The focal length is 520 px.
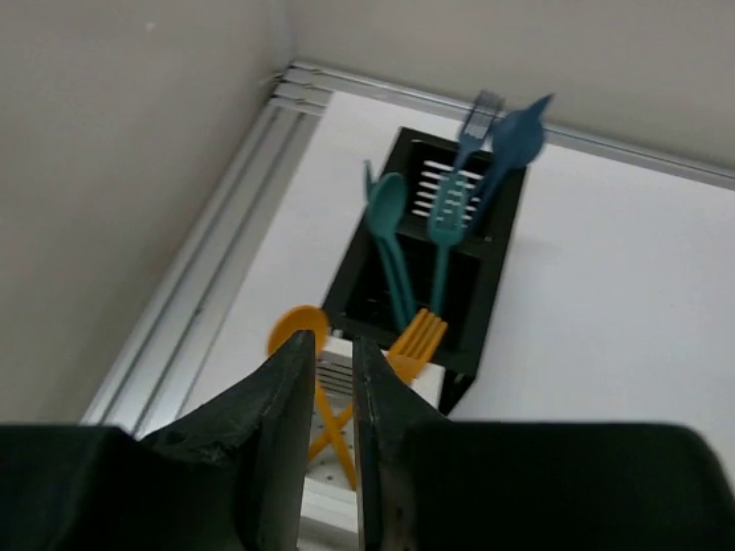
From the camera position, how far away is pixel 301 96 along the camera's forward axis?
2.108ft

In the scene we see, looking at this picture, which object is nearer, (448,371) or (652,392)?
(448,371)

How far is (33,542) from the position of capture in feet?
0.095

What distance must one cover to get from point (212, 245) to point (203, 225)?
0.029 m

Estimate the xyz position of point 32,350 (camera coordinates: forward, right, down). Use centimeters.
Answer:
(36.2, -24.1, 5.4)

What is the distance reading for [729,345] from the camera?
0.491m

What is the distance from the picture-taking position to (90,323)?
422 millimetres

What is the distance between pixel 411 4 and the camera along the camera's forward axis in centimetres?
58.2

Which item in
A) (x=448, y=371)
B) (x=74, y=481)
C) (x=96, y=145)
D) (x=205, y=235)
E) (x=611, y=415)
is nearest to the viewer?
(x=74, y=481)

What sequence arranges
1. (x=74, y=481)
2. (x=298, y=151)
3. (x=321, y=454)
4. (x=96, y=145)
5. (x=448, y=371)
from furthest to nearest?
1. (x=298, y=151)
2. (x=96, y=145)
3. (x=321, y=454)
4. (x=448, y=371)
5. (x=74, y=481)

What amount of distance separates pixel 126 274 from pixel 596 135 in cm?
55.2

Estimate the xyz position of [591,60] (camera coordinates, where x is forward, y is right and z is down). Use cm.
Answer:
(57.6, 24.4, -23.5)

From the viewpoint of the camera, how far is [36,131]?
0.319m

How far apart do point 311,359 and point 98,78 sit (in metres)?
0.325

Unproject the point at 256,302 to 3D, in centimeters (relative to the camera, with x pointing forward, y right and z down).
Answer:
(47.3, -10.2, 2.5)

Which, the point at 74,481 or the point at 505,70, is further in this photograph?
the point at 505,70

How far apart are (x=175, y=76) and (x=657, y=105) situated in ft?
1.694

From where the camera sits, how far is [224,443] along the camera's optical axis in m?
0.070

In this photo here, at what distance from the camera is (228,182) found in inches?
22.26

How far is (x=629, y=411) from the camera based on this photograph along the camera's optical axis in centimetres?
44.8

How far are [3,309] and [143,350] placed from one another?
0.142m

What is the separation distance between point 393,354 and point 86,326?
0.273 metres
